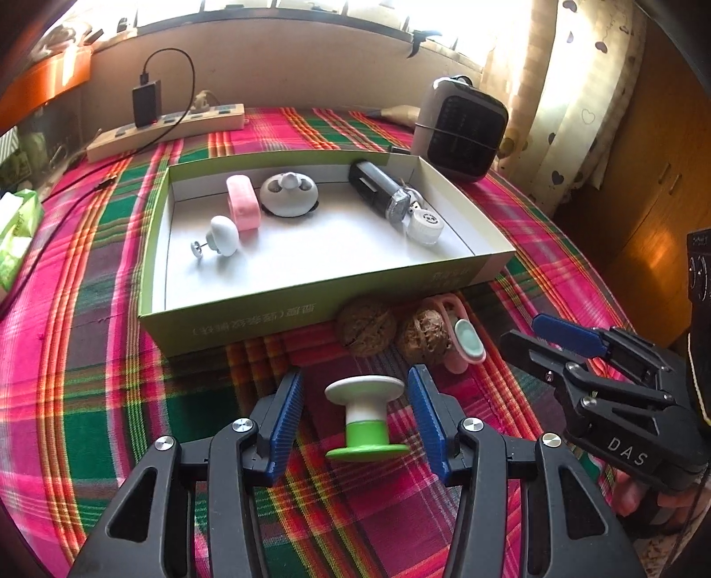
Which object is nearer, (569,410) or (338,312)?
(569,410)

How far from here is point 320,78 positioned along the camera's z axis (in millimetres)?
409

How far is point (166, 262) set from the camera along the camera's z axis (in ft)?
0.472

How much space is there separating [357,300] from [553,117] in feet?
2.891

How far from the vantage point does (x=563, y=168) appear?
2.047ft

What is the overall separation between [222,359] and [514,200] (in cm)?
44.7

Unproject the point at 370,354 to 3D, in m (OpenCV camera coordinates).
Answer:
(0.007, 0.025, 0.132)

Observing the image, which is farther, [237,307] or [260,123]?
[260,123]

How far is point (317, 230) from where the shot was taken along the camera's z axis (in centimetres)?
19.4

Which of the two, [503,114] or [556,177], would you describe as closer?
[503,114]

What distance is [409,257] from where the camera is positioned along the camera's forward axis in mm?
200

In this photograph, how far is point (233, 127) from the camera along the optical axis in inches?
11.85

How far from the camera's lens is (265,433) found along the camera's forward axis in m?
0.074

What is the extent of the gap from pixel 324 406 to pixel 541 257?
0.294 meters

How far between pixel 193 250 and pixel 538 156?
0.946 meters

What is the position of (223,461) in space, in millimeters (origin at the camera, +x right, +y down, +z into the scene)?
(-36, 43, 59)

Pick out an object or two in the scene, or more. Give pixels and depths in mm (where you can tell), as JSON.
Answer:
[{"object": "plaid cloth", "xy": [89, 400]}, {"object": "green-and-white spool", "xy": [365, 418], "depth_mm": 99}, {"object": "open box", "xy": [249, 318], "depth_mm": 118}]

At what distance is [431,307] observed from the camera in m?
0.150
